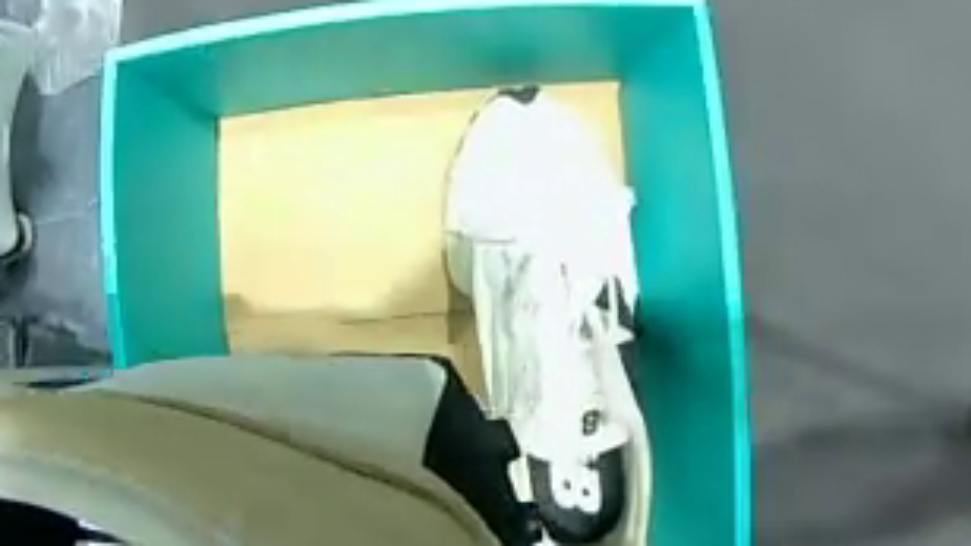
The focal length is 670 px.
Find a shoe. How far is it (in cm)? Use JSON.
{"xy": [540, 250], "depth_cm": 34.0}
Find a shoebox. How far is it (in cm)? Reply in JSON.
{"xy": [282, 146], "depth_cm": 38.8}
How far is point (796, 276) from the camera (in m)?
0.464
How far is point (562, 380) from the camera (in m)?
0.341
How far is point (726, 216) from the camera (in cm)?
30.4
